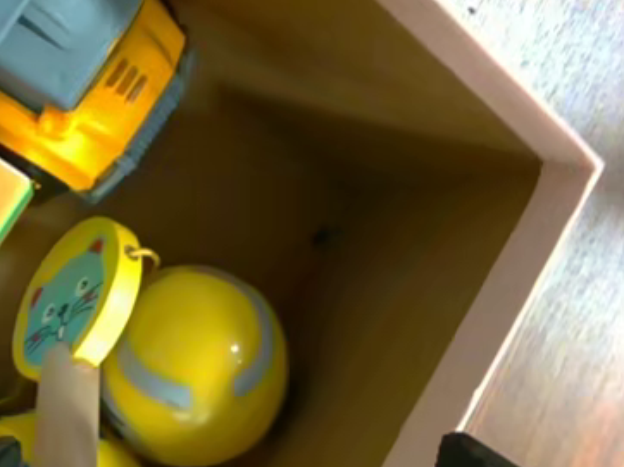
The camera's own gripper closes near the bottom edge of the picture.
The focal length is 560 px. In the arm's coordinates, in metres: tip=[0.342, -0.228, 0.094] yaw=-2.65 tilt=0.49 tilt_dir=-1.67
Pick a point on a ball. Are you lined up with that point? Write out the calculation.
Ball: pixel (193, 376)
Where the gripper would land: (179, 391)
Error right in the image: about 0.004 m
Error up in the image: about 0.003 m
Image right, in the arm's axes = (cos(yaw), sin(yaw)) = (cos(-2.65), sin(-2.65)) = (-0.882, -0.472)
Image up, in the arm's axes = (-sin(yaw), cos(yaw)) = (0.472, -0.882)
Move = error right * image right + error up * image up = 0.004 * (-0.882, -0.472) + 0.003 * (0.472, -0.882) = (-0.002, -0.005) m
New position = tip + move = (0.342, -0.228) + (-0.002, -0.005) = (0.340, -0.233) m
Distance to move = sqrt((-0.002)^2 + (-0.005)^2) = 0.005 m
Lined up (within 0.02 m)? 0.005 < 0.02, so yes
